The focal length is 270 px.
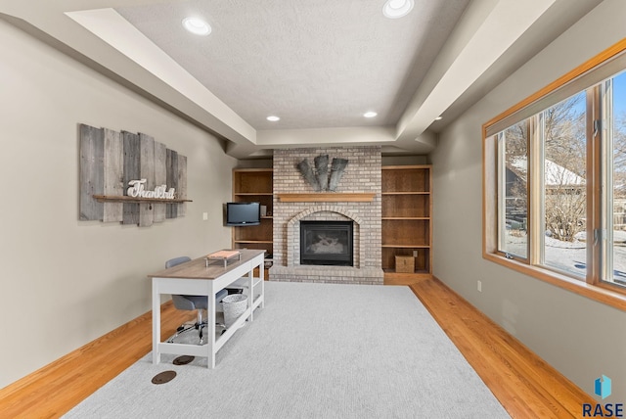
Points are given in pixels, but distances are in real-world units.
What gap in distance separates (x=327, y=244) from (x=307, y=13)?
12.8 feet

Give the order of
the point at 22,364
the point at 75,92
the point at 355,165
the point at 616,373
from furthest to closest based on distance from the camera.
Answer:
the point at 355,165
the point at 75,92
the point at 22,364
the point at 616,373

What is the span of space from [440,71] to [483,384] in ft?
7.98

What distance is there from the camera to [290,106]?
3.51m

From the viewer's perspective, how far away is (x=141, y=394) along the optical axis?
1805 millimetres

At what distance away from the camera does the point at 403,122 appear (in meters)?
3.76

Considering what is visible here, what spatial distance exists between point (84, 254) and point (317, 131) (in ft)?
11.4

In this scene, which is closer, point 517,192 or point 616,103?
point 616,103

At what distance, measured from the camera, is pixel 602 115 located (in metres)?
1.75

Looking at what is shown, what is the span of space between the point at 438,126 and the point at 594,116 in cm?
266

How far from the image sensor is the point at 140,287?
3.01 metres

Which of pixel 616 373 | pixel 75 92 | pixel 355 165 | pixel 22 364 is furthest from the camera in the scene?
pixel 355 165

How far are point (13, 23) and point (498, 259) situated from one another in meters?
4.49

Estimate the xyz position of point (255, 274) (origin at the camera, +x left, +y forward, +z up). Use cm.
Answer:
(112, 524, -127)

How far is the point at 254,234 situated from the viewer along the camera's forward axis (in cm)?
587

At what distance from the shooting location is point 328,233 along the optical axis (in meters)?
5.13

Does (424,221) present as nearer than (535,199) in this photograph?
No

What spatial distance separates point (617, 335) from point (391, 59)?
246 cm

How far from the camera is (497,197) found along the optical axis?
3041mm

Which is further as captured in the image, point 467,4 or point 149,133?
point 149,133

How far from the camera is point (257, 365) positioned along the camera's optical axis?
2129 mm

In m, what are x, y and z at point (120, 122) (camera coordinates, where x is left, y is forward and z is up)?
(1.97, 2.75, 0.89)

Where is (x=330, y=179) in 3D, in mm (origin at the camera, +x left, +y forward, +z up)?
(-315, 4941, 549)
